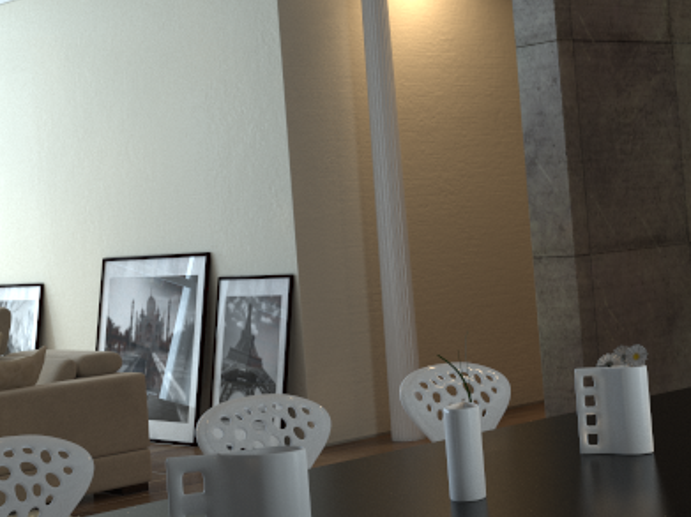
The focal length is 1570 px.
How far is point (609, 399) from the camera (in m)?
3.371
